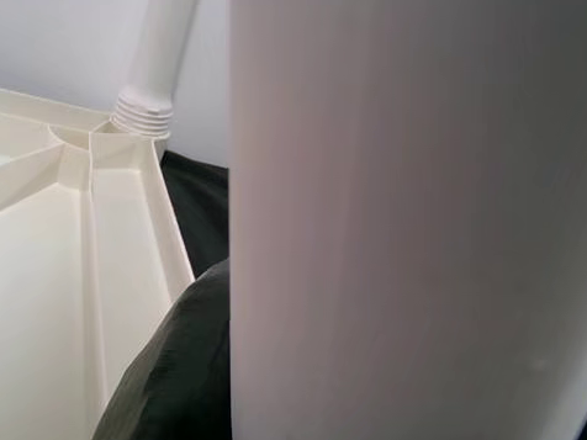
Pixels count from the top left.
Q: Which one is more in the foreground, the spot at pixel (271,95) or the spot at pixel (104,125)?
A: the spot at pixel (271,95)
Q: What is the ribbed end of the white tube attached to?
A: It is attached to the corner of a cream-coloured plastic piece with raised ribs.
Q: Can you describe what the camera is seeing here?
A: A smooth, pale grey-white object fills the right side of the view, very close to the camera. On the left is a cream plastic piece with raised ribs and a white tube fixed to its corner, with dark fabric bunched beside it.
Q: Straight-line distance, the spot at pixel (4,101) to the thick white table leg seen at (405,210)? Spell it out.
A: thirty-seven centimetres
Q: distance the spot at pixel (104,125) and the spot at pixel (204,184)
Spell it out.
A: nine centimetres
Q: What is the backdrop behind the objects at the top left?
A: A plain, pale surface
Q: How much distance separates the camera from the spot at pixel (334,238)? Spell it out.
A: five centimetres
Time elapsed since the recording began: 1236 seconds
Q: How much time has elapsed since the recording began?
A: 1236 seconds
